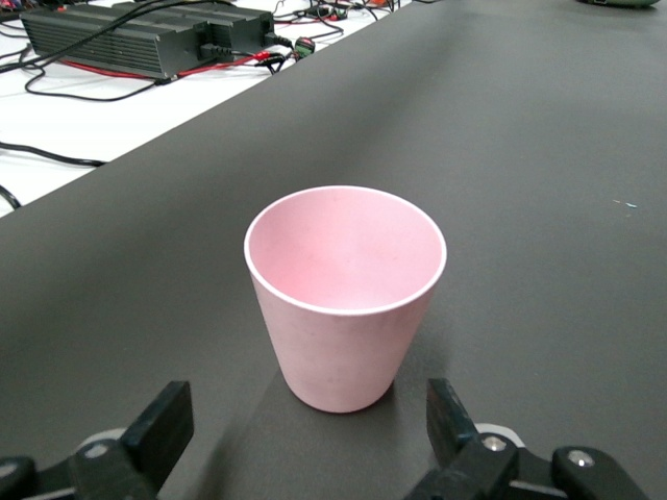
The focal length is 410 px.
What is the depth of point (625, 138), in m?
0.442
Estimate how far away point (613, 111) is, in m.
0.502
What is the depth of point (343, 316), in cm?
12.4
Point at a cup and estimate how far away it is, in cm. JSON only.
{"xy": [344, 297], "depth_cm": 21.0}
